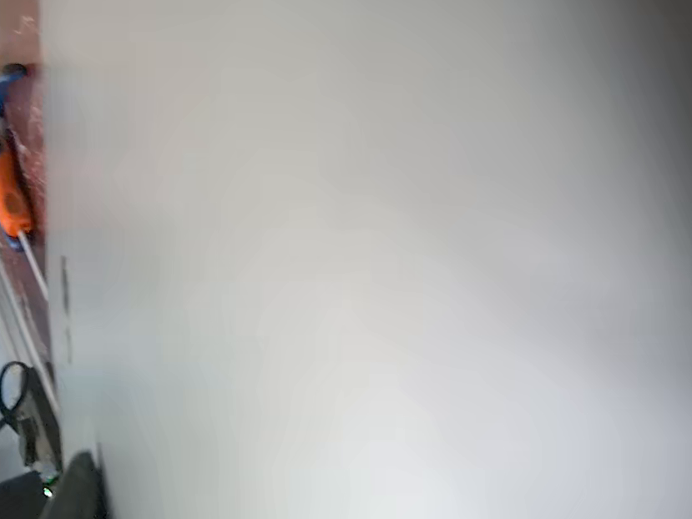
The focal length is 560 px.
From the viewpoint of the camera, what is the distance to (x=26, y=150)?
33.6 centimetres

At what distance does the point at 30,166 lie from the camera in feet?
1.092

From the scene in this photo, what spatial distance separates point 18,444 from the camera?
0.396m

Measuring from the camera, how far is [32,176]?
33.2 cm

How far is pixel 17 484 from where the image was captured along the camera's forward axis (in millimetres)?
333
